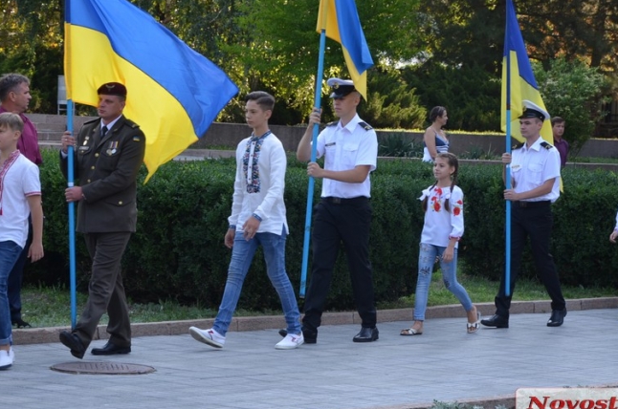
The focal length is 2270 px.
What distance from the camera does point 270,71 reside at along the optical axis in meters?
53.9

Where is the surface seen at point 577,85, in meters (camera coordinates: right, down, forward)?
(7.06, -3.14, 59.59)

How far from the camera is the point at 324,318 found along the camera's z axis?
65.8 ft

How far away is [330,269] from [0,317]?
3.90 metres

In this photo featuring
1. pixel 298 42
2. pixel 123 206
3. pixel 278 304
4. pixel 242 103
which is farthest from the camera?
pixel 242 103

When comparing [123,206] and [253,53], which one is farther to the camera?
[253,53]

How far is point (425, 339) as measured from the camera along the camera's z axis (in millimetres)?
18657

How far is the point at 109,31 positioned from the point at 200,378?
269cm

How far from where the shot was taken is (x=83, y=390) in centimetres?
1353

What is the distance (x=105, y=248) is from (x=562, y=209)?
35.5ft

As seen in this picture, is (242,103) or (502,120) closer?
(502,120)

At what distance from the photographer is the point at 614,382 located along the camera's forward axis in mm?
14537

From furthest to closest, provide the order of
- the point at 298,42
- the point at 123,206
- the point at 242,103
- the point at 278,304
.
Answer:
1. the point at 242,103
2. the point at 298,42
3. the point at 278,304
4. the point at 123,206

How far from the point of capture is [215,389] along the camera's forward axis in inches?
546

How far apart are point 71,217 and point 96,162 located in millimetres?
468

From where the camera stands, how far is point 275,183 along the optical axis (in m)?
16.8

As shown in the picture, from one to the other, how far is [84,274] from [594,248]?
6661 mm

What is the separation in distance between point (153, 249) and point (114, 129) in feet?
14.5

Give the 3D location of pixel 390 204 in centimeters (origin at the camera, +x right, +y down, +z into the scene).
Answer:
(76, 0, 2114)

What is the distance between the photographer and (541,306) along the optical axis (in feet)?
74.4

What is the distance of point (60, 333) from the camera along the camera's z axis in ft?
49.1

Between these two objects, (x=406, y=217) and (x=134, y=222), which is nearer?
(x=134, y=222)

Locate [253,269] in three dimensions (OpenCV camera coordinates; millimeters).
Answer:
(-477, 559, 19654)
